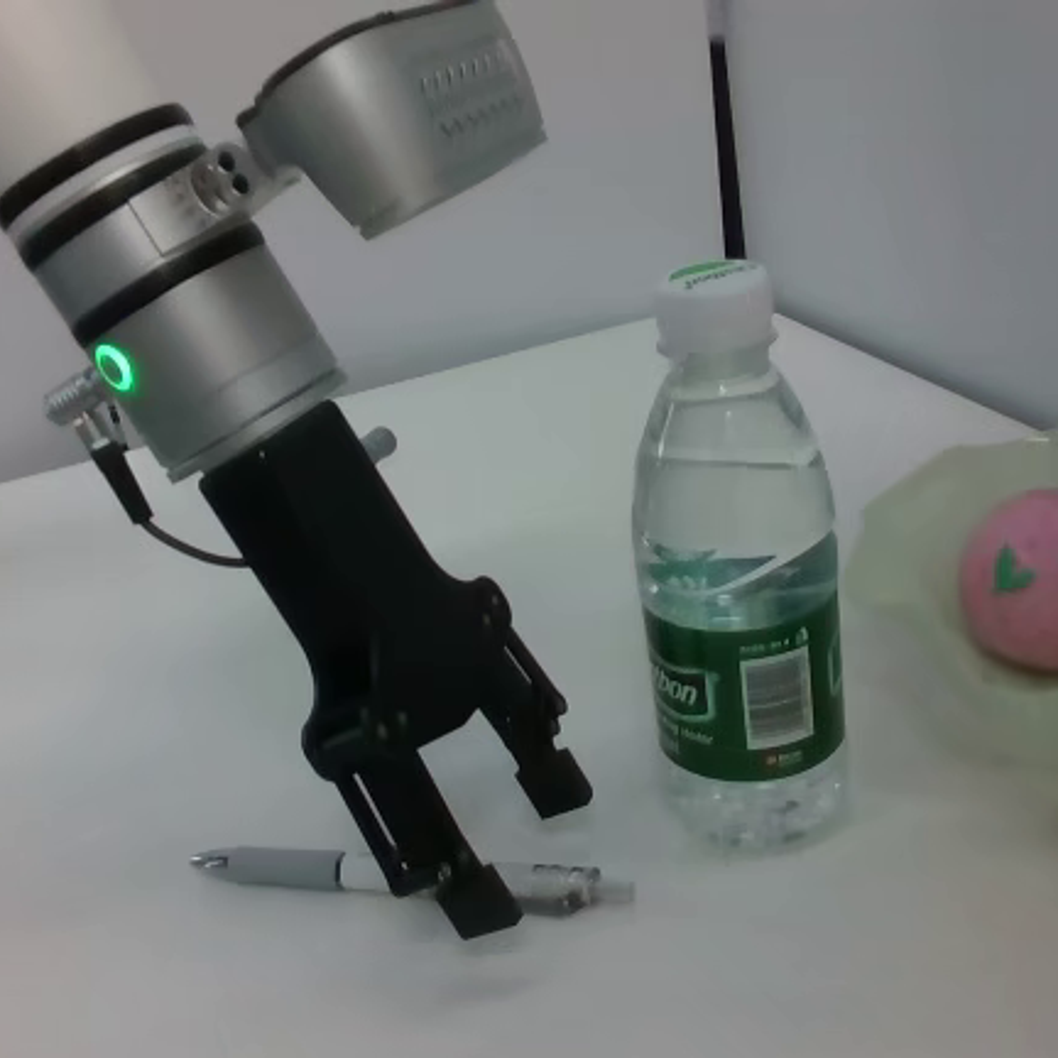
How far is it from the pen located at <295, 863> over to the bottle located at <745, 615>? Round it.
17 cm.
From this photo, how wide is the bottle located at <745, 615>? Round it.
6 cm.
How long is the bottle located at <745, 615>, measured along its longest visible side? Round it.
18 cm.
